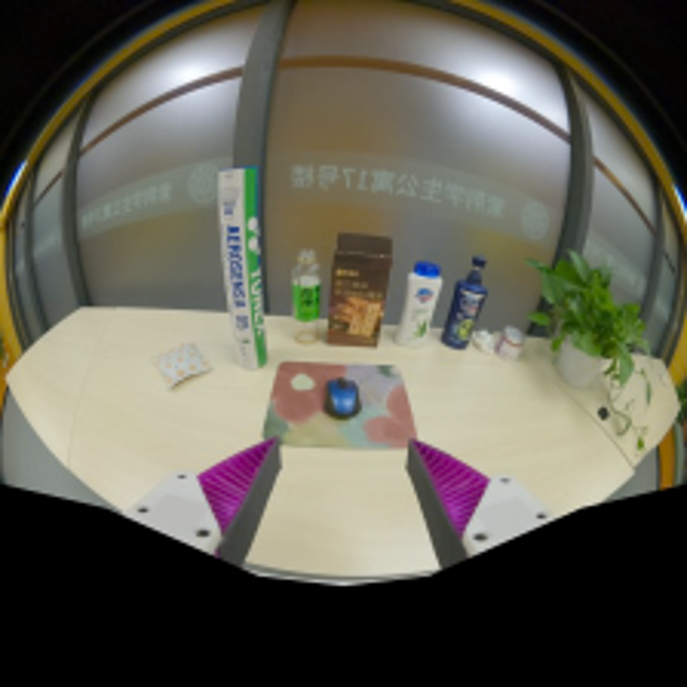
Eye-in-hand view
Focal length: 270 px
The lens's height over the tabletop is thirty-seven centimetres.
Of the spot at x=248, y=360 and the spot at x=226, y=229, the spot at x=248, y=360 is lower.
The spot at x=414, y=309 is ten centimetres above the tabletop.
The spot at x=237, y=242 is twenty-six centimetres above the tabletop.
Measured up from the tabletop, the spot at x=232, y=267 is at twenty-two centimetres.
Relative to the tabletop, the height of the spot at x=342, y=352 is zero centimetres.
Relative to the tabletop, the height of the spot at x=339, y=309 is nine centimetres.
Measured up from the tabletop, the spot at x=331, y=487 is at zero centimetres.
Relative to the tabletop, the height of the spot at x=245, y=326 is eleven centimetres.
